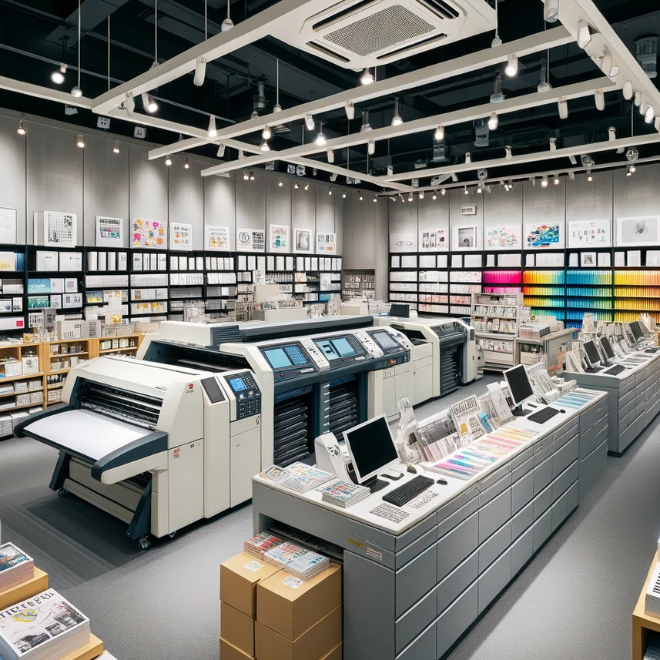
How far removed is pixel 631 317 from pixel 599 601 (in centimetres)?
1032

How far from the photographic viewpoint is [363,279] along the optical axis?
1519cm

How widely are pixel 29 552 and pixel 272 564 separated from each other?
2277 millimetres

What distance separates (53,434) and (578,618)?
386cm

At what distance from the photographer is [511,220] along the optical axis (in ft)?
43.3

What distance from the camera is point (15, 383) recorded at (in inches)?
260

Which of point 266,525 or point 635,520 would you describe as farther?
point 635,520

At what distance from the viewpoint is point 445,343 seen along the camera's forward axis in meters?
8.11

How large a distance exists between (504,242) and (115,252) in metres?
9.26

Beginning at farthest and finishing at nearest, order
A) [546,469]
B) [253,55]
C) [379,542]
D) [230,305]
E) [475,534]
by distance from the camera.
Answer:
1. [230,305]
2. [253,55]
3. [546,469]
4. [475,534]
5. [379,542]

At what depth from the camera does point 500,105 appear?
649 centimetres

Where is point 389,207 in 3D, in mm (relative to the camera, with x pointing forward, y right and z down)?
(15478, 1781, -3648)

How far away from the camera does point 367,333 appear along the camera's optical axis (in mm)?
6376

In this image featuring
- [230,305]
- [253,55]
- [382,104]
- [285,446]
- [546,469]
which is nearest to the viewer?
[546,469]

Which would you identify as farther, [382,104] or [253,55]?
[382,104]

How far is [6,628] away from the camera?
179cm

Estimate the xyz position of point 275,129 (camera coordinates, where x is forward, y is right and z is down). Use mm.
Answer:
(9295, -964, -3551)

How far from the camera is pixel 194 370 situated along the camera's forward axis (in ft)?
14.3

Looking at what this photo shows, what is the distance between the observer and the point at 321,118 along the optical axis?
30.0 feet

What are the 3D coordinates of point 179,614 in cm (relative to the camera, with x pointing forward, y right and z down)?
(302, -88, 167)

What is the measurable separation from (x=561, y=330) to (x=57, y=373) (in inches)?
336

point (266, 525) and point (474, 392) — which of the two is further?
point (474, 392)

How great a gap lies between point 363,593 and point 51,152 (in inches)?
356
